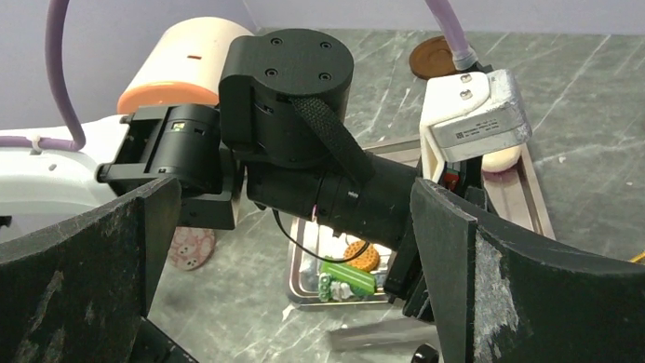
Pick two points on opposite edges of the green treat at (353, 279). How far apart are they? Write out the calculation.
True span ≈ 7.5 cm
Edges: (321, 267), (375, 288)
Apparent span = sqrt((375 - 321)^2 + (288 - 267)^2) = 58 px
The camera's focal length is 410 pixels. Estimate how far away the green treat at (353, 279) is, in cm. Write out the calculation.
Distance = focal length * true span / apparent span = 410 * 7.5 / 58 = 53.0 cm
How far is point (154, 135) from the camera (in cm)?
26.9
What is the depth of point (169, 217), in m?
0.14
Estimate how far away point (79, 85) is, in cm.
78.3
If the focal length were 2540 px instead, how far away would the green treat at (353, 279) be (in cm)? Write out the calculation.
Distance = focal length * true span / apparent span = 2540 * 7.5 / 58 = 328.4 cm
